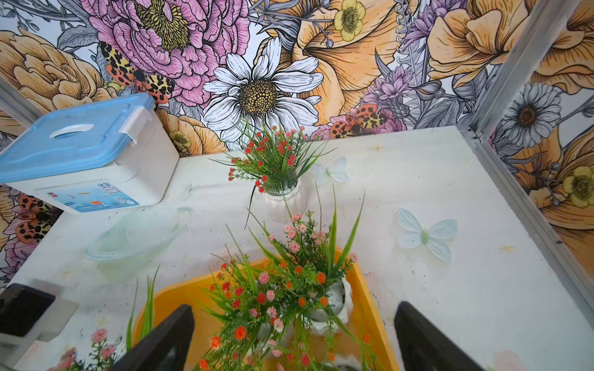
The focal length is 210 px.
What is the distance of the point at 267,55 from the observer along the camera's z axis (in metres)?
0.457

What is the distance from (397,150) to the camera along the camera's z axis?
0.521 metres

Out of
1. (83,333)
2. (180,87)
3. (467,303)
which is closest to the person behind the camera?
(467,303)

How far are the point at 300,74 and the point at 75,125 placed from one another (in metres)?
0.537

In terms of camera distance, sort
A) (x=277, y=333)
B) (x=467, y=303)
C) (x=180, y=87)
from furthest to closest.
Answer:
(x=180, y=87) → (x=467, y=303) → (x=277, y=333)

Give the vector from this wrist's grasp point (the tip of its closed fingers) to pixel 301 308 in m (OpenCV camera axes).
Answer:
(0.011, 0.068, 0.137)

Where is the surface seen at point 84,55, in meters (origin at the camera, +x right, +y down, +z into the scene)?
(-0.468, -0.294, 0.471)

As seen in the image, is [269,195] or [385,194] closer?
[269,195]

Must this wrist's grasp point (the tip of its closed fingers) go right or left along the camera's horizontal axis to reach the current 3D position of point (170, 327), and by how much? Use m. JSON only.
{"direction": "left", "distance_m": 0.046}

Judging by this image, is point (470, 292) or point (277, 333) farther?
point (470, 292)

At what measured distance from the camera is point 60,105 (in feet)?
1.856

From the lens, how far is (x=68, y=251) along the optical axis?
508 mm

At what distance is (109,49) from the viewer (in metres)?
0.461

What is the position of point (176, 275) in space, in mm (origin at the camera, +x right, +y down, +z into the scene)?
(-236, 155, 425)

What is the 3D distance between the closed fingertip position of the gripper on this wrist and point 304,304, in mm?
148

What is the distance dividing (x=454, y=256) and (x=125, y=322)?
60.3cm

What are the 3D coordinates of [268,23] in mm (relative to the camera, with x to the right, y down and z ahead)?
(-46, -317, 414)

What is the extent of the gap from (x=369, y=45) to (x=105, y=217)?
0.757 metres

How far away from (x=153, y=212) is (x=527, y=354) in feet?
2.411

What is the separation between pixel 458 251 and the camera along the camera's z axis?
1.193 feet

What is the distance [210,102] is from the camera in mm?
542

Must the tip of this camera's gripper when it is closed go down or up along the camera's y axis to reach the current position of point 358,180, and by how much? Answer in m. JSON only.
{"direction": "up", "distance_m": 0.080}

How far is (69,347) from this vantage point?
0.373 m

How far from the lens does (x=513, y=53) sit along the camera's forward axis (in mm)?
427

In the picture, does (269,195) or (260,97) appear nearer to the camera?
(269,195)

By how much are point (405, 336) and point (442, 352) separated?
21mm

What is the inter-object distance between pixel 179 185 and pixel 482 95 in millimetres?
800
